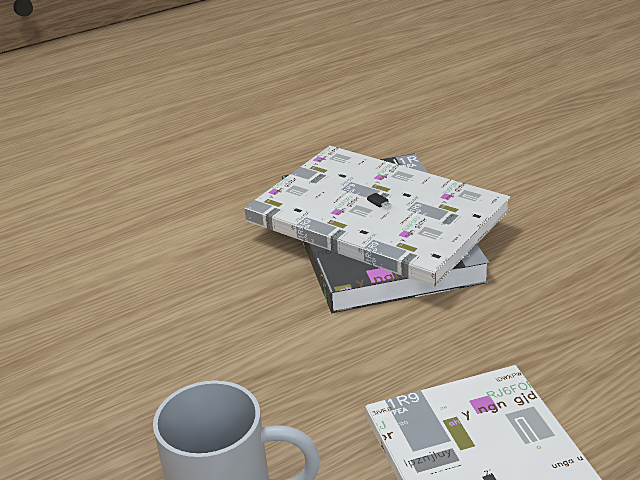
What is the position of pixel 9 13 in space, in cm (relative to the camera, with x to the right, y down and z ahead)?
(-45.4, -33.1, 138.2)

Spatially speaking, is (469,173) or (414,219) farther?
(469,173)

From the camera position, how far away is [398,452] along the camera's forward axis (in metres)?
0.684

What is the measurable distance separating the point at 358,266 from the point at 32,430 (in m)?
0.313

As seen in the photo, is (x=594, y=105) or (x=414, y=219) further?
(x=594, y=105)

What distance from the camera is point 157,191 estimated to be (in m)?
1.043

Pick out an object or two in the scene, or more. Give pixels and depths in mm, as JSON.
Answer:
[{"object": "book", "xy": [370, 232], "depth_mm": 878}]

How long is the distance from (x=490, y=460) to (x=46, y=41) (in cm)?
104.7

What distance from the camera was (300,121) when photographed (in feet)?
3.821

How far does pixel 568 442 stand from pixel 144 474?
0.310 metres

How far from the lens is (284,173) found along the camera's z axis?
105.9 cm

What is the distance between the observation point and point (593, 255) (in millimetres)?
892

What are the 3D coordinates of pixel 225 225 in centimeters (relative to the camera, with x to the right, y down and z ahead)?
(-9.8, -1.5, 97.6)

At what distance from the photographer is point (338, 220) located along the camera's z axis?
89.8 cm

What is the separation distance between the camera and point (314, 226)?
0.892 metres

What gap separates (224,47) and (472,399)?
81.1 centimetres

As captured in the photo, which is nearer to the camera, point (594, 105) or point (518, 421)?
point (518, 421)

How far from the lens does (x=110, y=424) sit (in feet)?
2.438
